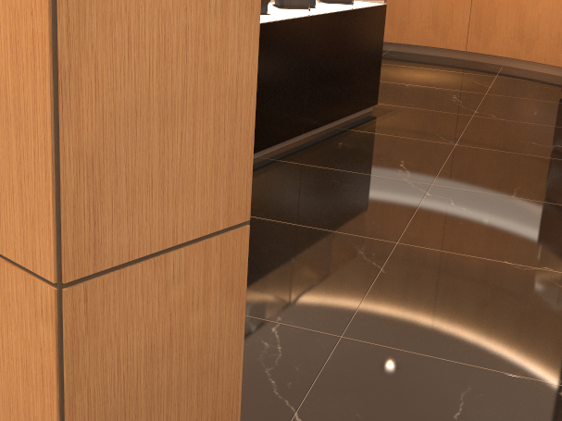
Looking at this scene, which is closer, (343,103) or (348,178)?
(348,178)

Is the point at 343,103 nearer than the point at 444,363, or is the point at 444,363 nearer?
the point at 444,363

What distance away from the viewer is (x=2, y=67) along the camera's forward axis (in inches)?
45.2

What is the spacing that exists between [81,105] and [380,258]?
2739mm

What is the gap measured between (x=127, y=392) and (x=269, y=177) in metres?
3.46

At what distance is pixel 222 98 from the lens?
1.33m

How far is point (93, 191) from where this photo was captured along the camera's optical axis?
3.86ft

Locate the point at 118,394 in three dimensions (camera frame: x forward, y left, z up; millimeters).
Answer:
(1330, 258, -292)

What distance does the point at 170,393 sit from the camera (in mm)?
1427

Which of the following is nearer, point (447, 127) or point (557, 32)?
point (447, 127)

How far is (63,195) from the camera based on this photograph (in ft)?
3.73

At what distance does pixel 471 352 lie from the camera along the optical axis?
298 centimetres

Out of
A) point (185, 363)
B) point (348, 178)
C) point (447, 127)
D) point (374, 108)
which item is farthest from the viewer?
point (374, 108)

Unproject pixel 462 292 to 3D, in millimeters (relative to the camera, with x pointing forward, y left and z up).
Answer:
(3445, -755, -341)

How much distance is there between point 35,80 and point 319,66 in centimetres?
453

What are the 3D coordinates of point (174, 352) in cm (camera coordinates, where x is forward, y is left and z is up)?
(140, 18, -24)

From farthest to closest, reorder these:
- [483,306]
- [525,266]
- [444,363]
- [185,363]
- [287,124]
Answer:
1. [287,124]
2. [525,266]
3. [483,306]
4. [444,363]
5. [185,363]

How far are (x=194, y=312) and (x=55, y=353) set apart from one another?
0.27 meters

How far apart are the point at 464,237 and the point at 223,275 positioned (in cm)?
278

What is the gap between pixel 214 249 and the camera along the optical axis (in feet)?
4.63

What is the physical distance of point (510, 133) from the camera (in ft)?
20.0

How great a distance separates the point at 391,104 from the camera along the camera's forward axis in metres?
6.85

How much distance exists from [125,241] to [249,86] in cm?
33
